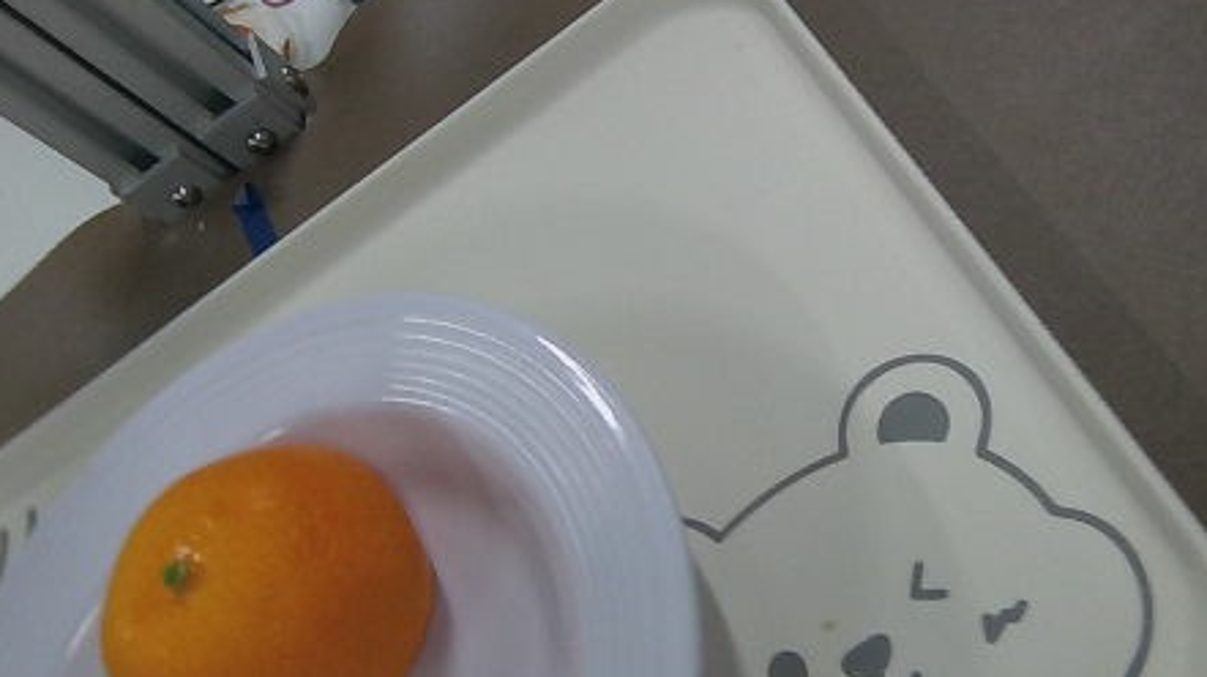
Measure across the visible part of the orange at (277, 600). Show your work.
Physical span ≈ 7.2 cm
Endpoints: (107, 600), (435, 600)
Span in the image = 435 - 107 = 328 px
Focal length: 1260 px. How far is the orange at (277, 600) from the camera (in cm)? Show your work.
Depth = focal length · physical span / span in the image = 1260 · 7.2 / 328 = 27.7 cm
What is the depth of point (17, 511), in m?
0.41
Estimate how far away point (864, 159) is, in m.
0.33
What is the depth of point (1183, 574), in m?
0.25
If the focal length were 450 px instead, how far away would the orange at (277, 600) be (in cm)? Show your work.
Depth = focal length · physical span / span in the image = 450 · 7.2 / 328 = 9.9 cm
